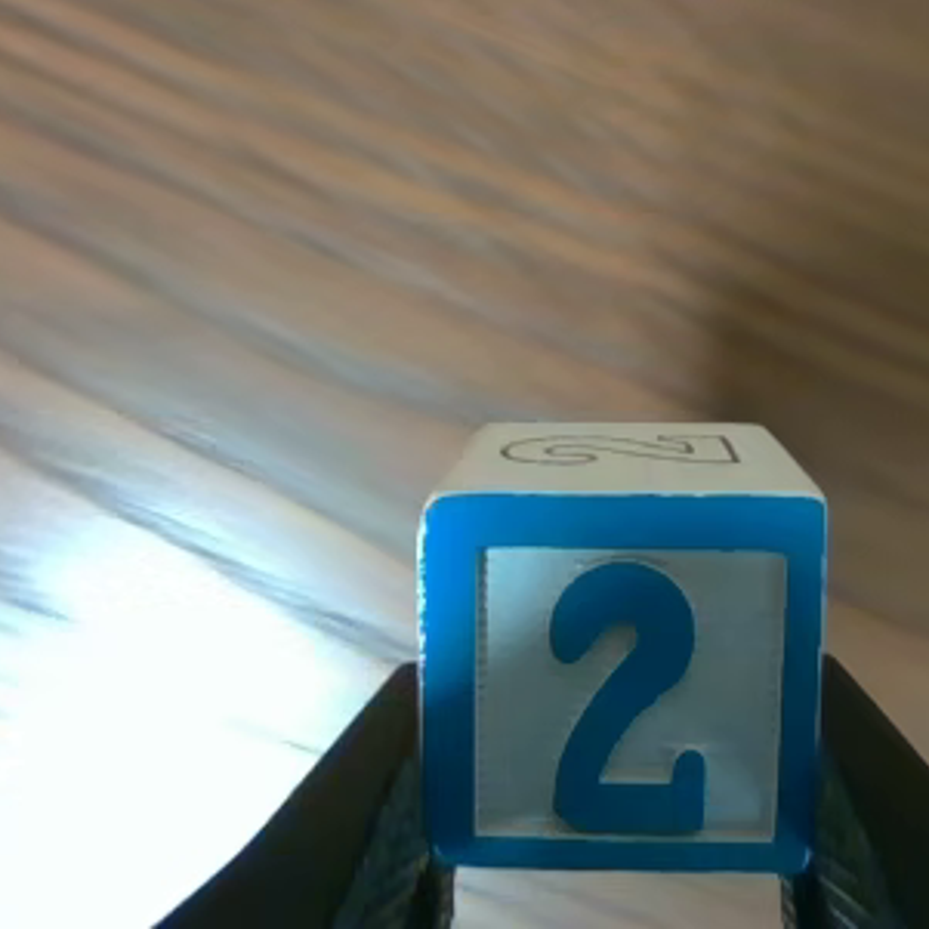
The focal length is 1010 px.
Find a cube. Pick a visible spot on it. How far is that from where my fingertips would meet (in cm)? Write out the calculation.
Where the fingertips would meet: at (599, 736), depth ≈ 9.5 cm
Cube: at (621, 538), depth ≈ 7.7 cm
Ahead = object depth - fingertip depth = 7.7 - 9.5 = -1.8 cm
Right of the fingertips ≈ 0.2 cm
Down from the fingertips ≈ -2.2 cm
Total distance = sqrt(ahead^2 + right^2 + down^2) = sqrt((-1.8)^2 + 0.2^2 + (-2.2)^2) = 2.8 cm
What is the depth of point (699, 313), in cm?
14.9
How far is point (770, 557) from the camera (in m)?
0.077
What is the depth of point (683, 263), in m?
0.148
